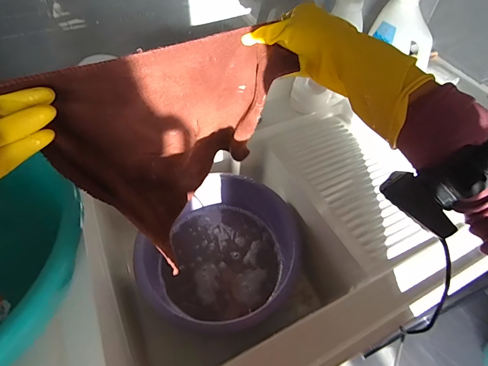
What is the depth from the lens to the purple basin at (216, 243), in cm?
71.8
